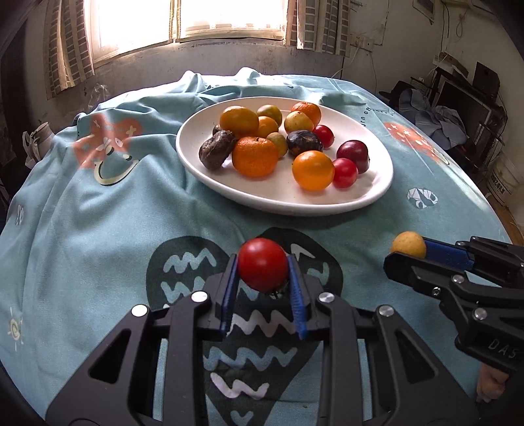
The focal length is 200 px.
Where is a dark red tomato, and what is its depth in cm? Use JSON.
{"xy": [262, 261], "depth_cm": 10.2}
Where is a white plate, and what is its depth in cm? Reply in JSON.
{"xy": [277, 193], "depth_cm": 18.5}
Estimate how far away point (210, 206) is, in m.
0.157
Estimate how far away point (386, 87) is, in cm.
97.7
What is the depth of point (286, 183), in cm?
19.4
